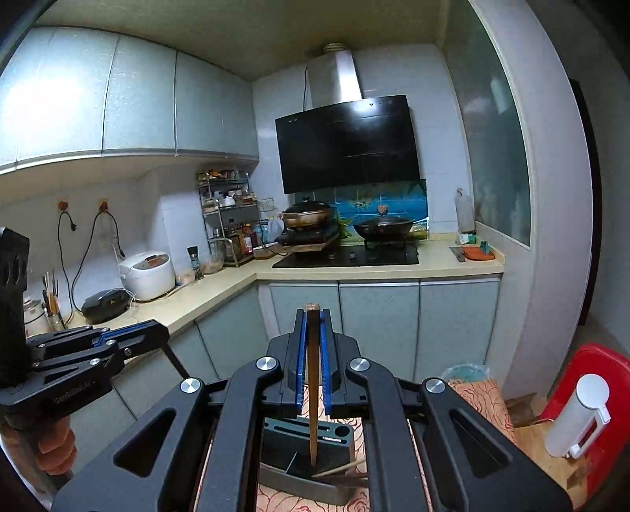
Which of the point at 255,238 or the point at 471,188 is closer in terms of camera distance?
the point at 471,188

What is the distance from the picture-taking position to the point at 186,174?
4.086 feet

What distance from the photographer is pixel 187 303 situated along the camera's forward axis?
2.967ft

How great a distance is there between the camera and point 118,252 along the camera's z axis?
3.452 ft

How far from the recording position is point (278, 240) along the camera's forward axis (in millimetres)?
1317

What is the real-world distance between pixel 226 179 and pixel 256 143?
1.333 feet

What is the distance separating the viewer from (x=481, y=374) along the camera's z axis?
865mm

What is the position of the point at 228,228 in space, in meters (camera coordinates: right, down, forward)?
(-0.525, -0.190, 1.449)

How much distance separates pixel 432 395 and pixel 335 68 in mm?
1691

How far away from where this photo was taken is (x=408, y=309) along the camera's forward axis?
1.00m

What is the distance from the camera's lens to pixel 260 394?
0.07 metres

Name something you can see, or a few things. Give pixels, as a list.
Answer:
- brown chopstick [312,386]
- holder [307,453]

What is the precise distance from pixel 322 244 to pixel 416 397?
1158 millimetres

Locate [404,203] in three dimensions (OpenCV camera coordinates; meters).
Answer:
(0.564, -0.339, 1.404)

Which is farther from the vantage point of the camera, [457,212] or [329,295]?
[457,212]

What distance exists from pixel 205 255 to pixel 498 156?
64.50 inches

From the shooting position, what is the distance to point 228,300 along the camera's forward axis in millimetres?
1054

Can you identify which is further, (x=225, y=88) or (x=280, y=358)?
(x=225, y=88)
